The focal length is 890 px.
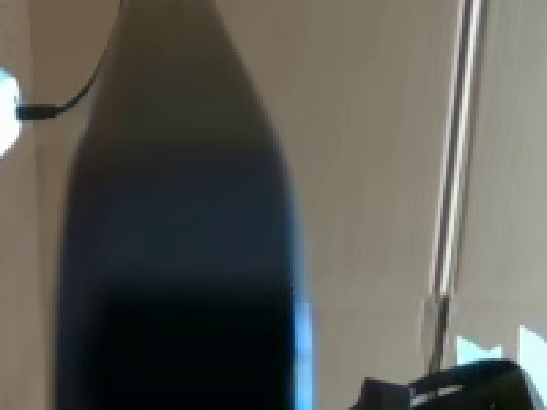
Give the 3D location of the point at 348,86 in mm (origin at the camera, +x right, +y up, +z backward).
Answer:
(73, 120, -922)

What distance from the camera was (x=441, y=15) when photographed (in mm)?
910

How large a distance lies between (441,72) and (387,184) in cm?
12.7

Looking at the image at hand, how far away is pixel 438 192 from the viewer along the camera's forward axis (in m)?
0.963

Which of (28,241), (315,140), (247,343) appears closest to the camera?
(247,343)

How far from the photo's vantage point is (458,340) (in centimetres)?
101.5

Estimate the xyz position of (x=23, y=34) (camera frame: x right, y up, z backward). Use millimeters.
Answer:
(-239, 162, -827)

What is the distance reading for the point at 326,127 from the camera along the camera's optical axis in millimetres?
932

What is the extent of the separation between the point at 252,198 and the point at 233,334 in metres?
0.010

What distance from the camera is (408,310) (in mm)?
1000

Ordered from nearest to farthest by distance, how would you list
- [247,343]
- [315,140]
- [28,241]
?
1. [247,343]
2. [28,241]
3. [315,140]

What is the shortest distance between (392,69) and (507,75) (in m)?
0.117

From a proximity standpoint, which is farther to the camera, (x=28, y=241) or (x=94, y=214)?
(x=28, y=241)

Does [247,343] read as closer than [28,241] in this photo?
Yes

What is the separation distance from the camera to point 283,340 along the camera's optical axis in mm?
56

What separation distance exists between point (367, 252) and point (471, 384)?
0.717m

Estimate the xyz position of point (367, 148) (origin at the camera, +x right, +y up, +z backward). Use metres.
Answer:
(0.095, 0.058, -0.943)

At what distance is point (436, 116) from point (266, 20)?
7.92 inches

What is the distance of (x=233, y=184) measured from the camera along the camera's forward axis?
62mm

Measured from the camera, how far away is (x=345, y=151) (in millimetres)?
941

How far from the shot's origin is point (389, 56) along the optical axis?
917mm
